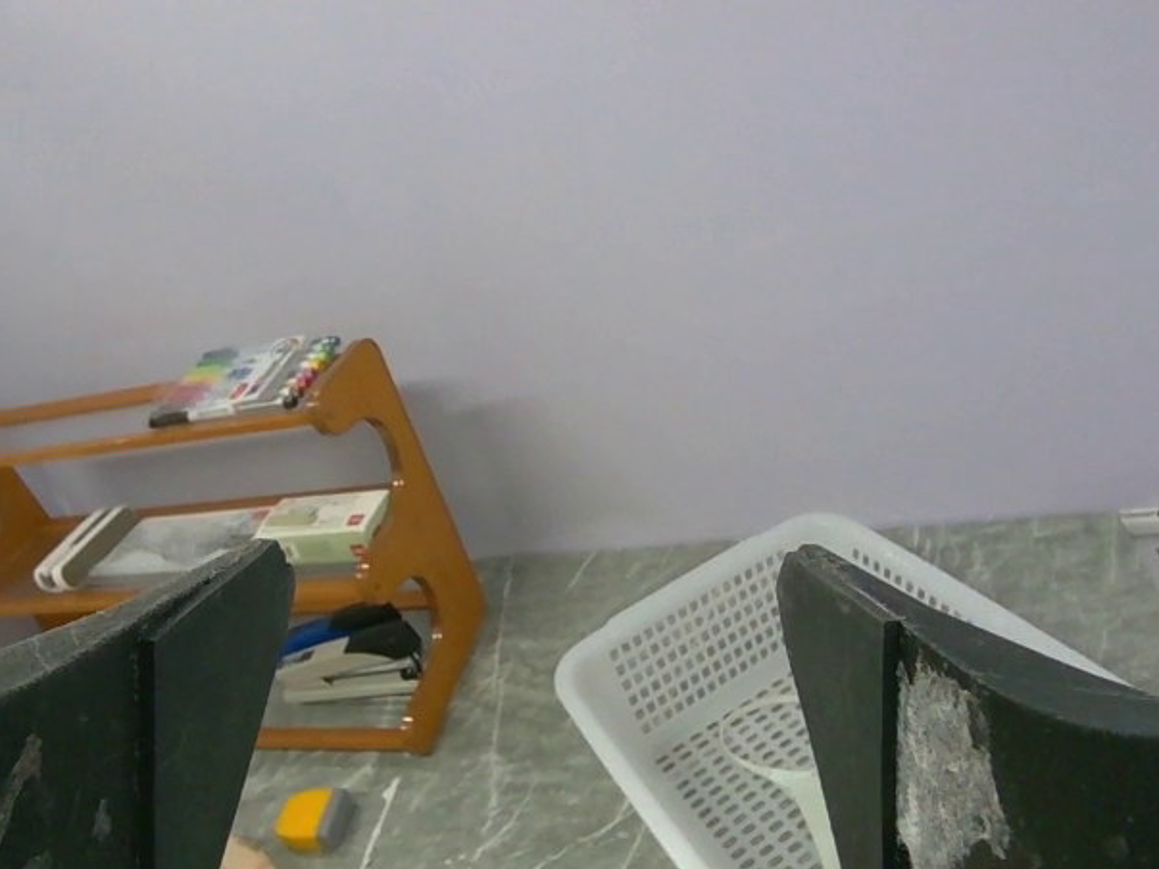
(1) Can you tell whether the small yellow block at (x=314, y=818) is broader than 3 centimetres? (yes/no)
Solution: Yes
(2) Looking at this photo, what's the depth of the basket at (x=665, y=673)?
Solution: Around 63.0 centimetres
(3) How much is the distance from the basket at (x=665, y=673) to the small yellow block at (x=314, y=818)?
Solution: Around 29.7 centimetres
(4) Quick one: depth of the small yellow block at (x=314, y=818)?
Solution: Around 64.8 centimetres
